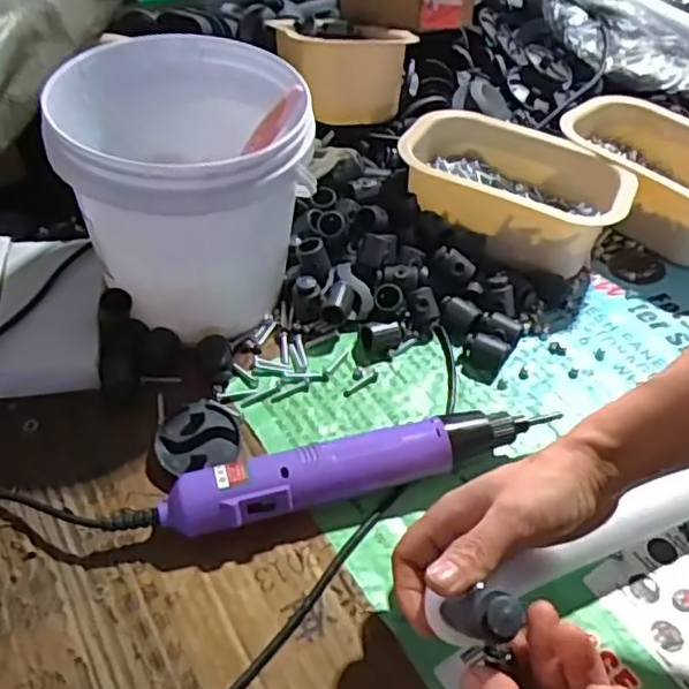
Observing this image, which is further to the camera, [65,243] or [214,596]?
[65,243]

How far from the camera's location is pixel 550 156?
2.190 feet

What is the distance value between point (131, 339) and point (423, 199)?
285mm

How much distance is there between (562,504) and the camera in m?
0.337

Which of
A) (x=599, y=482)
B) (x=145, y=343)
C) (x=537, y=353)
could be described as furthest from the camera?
(x=537, y=353)

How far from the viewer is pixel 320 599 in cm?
42.6

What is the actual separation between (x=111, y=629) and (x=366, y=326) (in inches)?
11.01

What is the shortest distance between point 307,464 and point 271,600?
84 millimetres

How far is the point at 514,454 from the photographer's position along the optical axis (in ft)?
1.663

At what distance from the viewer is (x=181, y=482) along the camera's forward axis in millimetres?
439

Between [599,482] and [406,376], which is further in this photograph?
[406,376]

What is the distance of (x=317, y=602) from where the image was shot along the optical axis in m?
0.425

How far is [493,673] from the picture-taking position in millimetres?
307

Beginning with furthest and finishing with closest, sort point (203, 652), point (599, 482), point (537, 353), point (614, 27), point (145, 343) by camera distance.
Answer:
point (614, 27)
point (537, 353)
point (145, 343)
point (203, 652)
point (599, 482)

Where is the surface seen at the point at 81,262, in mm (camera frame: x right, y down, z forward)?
(-208, -65, 554)

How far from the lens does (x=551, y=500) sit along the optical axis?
0.336 metres

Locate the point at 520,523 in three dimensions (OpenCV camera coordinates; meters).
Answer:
(0.083, 0.084, 0.330)

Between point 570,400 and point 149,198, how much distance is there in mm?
340

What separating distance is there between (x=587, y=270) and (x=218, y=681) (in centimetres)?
46.9

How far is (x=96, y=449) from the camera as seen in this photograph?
0.487 metres

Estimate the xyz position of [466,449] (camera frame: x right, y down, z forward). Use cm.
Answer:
(8.3, 7.2, 47.7)

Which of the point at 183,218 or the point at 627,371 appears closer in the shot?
the point at 183,218

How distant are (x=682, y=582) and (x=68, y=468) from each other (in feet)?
1.344
